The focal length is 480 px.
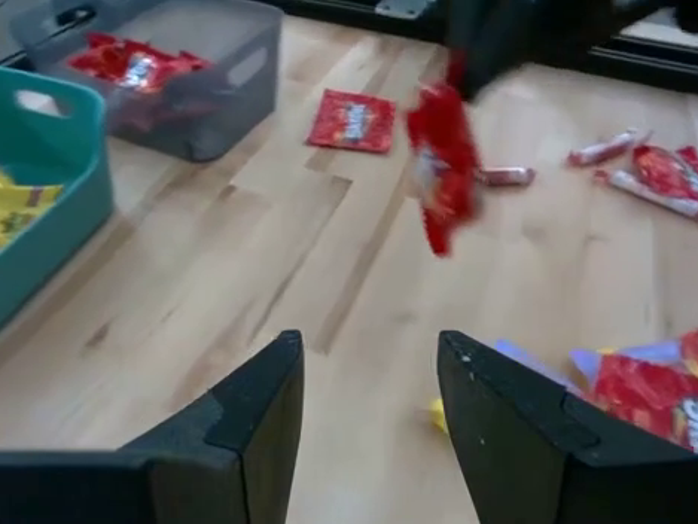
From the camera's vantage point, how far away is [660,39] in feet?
1.802

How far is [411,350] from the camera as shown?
0.280 metres

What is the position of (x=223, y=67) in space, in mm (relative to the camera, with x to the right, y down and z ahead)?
(-92, -142, 348)

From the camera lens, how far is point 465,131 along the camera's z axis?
0.577ft

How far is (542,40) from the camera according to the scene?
0.194 meters

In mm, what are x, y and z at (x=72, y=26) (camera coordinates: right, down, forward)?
(-254, -216, 429)

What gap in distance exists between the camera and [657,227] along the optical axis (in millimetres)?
365

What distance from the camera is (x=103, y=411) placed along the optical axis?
24.3cm

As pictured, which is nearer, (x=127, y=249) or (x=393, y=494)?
(x=393, y=494)

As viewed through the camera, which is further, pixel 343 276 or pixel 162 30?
pixel 162 30

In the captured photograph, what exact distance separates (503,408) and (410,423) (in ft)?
0.610

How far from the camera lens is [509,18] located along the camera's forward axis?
176 mm

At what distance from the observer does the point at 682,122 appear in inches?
18.41

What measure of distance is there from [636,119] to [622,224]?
16.5 cm

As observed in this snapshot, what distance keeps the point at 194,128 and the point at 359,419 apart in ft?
0.826

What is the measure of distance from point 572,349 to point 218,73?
0.981ft

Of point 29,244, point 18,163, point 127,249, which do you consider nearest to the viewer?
point 29,244

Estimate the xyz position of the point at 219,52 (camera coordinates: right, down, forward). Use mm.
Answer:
(-139, -223, 509)

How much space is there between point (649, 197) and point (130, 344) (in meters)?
0.386

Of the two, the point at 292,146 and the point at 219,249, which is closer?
the point at 219,249

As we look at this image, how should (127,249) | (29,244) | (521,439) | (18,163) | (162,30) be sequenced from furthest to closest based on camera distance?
1. (162,30)
2. (18,163)
3. (127,249)
4. (29,244)
5. (521,439)

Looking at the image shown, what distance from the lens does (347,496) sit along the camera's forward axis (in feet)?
0.732

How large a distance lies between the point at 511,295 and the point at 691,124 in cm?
31.1
